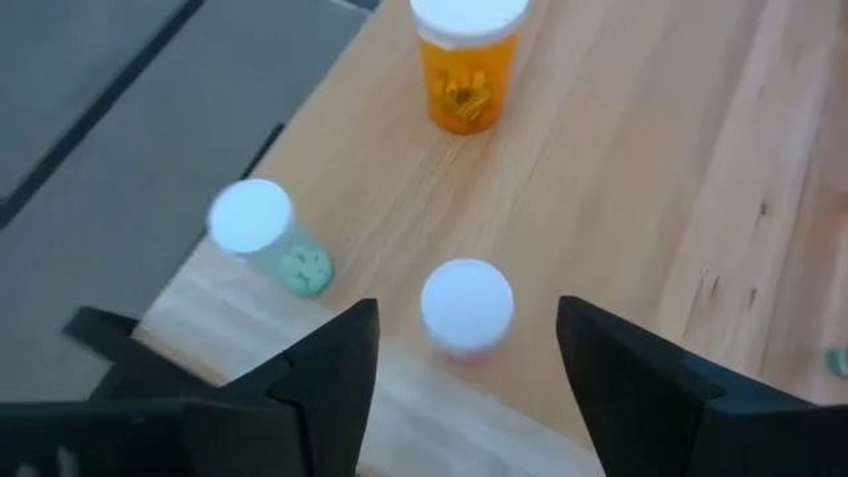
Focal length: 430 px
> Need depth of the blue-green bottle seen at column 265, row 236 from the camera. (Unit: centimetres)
13.7 cm.
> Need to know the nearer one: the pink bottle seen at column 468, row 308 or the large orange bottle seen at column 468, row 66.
The pink bottle.
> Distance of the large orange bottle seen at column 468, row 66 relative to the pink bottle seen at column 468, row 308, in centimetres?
10.2 cm.
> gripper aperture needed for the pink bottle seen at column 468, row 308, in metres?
0.026 m.
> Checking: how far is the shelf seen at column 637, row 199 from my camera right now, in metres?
0.193 m.
